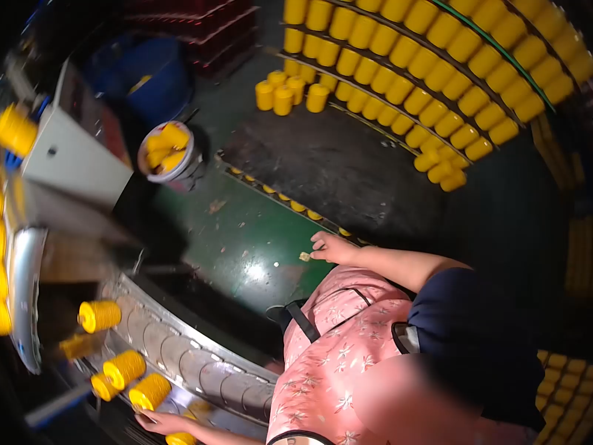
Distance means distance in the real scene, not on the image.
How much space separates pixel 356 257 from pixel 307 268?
0.888 m

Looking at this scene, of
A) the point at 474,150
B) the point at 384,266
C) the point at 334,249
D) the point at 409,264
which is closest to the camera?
the point at 409,264

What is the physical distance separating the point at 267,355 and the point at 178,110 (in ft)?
5.289

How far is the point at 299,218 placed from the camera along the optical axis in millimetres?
1325

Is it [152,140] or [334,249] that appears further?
[152,140]

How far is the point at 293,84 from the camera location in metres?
0.969

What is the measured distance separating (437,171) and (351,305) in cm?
100.7

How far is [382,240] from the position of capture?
1.074m

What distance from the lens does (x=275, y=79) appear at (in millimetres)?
964

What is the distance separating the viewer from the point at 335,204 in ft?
3.337

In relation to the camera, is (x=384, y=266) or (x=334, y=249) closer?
(x=384, y=266)

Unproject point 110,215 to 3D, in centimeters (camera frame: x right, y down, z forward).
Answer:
(-80.8, -3.1, 73.4)

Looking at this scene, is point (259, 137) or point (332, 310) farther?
point (259, 137)

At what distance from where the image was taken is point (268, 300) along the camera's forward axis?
124.8cm

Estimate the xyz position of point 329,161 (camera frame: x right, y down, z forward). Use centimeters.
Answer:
(15.9, -29.5, 106.5)

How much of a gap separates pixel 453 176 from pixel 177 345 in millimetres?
1429

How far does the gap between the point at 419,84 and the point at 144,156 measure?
1.410m

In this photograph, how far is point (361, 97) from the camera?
101.2 cm

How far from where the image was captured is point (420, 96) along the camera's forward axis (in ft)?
2.771

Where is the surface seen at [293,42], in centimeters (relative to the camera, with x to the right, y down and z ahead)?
(-3.7, -90.9, 88.4)

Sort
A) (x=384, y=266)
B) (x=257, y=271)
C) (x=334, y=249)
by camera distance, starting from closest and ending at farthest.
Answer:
(x=384, y=266), (x=334, y=249), (x=257, y=271)

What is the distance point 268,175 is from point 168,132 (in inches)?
24.51

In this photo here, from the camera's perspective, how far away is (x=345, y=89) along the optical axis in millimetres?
1041
